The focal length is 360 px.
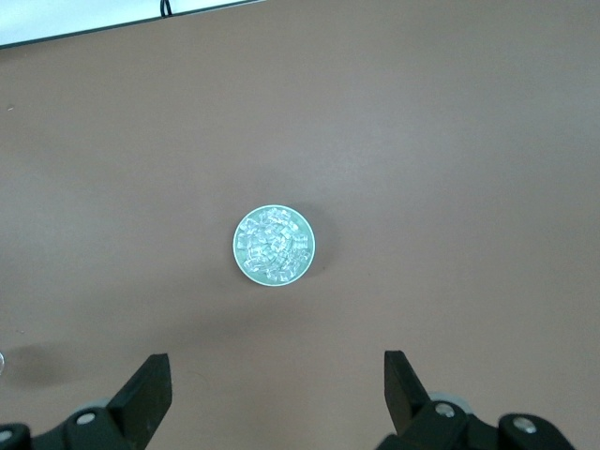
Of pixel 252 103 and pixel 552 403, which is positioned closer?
pixel 252 103

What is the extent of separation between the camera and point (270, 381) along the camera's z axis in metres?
0.66

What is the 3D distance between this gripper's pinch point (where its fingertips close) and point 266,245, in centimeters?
45.5

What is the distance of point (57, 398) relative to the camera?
659mm

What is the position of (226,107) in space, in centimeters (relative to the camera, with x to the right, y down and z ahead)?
(-13.2, -20.8, 63.3)

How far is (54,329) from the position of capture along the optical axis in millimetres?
652

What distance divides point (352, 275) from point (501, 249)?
275 millimetres

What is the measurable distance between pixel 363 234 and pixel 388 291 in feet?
0.37

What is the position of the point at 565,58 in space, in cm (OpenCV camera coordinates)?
(46.6, -29.7, 63.5)

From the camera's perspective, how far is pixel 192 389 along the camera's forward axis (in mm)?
662

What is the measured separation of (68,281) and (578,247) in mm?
926

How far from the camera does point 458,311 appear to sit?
0.66m

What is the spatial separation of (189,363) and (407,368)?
61.5 centimetres

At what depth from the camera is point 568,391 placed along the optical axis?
0.67 m

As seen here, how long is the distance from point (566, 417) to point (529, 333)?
17.9 cm

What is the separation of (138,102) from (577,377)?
94.4 cm

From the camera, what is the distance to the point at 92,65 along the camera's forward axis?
62.5cm

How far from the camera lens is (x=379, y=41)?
630mm

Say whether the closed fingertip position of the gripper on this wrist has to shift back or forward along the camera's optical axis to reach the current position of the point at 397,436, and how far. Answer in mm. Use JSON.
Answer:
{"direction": "back", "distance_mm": 76}

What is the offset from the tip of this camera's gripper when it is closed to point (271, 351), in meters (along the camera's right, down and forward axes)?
(-0.045, 0.167, 0.495)

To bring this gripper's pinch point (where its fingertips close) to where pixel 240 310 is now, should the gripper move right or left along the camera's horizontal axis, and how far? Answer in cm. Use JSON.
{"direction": "left", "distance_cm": 10.0}

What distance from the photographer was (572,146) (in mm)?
644

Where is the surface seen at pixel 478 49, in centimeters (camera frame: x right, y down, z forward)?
(31.0, -31.2, 63.2)
